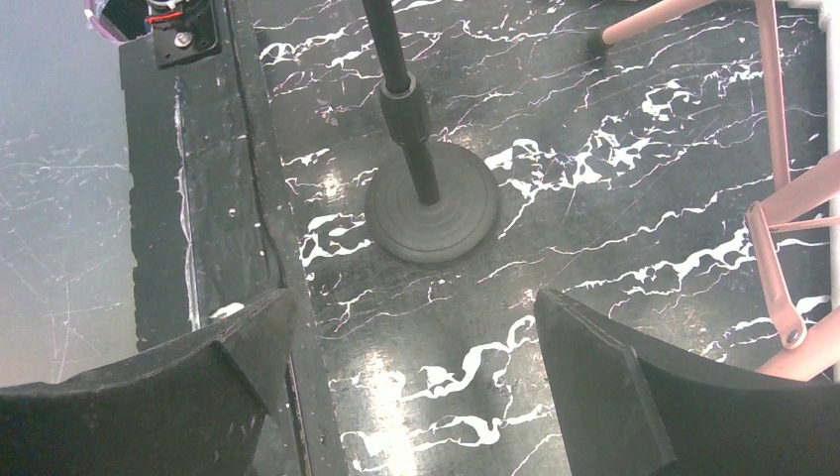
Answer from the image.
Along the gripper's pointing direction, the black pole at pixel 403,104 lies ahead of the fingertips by 111 mm.
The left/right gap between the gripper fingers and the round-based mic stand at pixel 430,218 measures 12 mm to the right.
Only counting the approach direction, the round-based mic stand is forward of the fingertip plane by 156 mm.
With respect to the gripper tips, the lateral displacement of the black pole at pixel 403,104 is 5 mm to the left.
